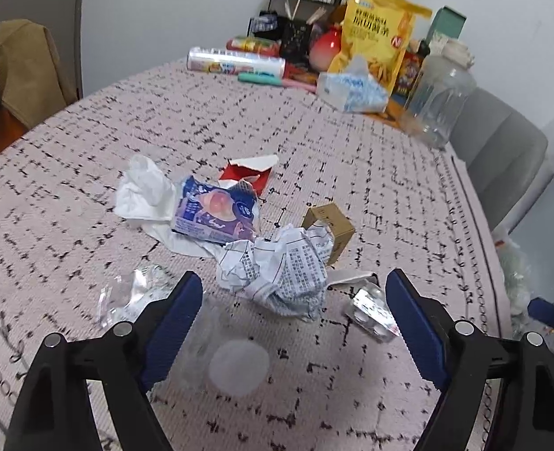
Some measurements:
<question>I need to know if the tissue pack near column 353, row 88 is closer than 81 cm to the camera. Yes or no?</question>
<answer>Yes</answer>
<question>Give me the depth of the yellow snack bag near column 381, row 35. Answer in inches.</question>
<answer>20.0 in or so.</answer>
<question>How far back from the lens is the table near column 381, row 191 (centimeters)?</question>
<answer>Approximately 32.1 cm.</answer>
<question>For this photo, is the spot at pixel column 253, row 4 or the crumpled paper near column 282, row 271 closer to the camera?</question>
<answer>That would be the crumpled paper near column 282, row 271.</answer>
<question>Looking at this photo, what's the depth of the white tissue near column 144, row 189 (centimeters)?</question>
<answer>Somewhere near 18.2 cm.</answer>
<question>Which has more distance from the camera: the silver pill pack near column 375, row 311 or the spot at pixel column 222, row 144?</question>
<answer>My answer is the spot at pixel column 222, row 144.</answer>
